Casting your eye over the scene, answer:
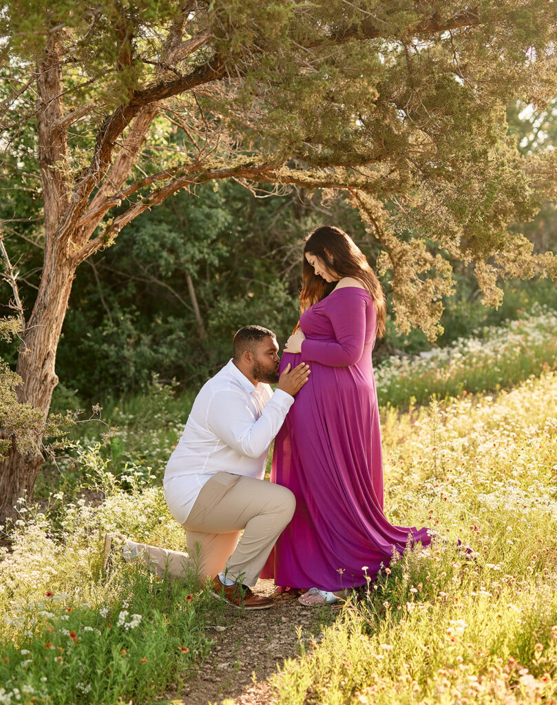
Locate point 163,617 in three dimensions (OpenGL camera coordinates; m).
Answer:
(-0.55, -1.27, -3.20)

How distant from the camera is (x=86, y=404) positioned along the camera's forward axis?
10883 mm

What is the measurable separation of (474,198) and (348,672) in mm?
2743

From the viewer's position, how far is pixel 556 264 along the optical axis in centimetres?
494

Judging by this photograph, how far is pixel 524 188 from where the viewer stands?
4.18 m

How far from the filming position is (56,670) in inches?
108

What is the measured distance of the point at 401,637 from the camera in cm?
305

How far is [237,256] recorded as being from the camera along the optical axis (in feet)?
41.8

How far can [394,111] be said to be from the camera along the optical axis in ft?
13.8

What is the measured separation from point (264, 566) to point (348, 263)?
1.92m

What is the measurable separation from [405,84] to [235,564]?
3091mm

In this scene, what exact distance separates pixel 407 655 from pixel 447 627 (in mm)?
220

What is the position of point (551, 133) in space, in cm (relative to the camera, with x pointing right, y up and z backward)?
(744, 595, -1816)

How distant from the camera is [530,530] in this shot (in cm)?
424

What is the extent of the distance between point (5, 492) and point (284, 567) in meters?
2.82

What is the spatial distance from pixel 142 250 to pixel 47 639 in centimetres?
848

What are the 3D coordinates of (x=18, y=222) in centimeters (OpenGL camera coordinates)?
(-381, 190, -976)

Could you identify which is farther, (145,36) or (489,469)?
(489,469)

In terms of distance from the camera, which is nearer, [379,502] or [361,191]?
[379,502]

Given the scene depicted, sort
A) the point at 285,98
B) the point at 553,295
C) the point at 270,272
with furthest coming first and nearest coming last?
the point at 553,295
the point at 270,272
the point at 285,98

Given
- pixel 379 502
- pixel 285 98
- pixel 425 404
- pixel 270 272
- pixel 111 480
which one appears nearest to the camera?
pixel 285 98

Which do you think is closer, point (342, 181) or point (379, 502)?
point (379, 502)

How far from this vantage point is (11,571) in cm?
422
